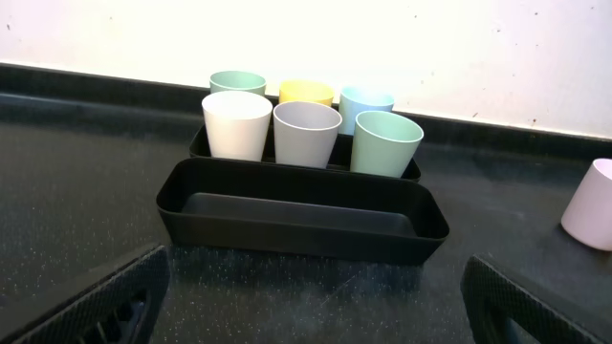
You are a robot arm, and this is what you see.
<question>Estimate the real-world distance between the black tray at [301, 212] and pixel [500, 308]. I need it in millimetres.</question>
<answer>Roughly 271 millimeters.</answer>
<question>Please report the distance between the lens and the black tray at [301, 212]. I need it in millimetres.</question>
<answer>Roughly 339 millimeters.</answer>
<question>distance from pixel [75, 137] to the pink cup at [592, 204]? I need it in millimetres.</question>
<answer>Roughly 640 millimeters.</answer>
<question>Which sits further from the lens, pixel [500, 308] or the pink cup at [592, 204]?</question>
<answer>The pink cup at [592, 204].</answer>
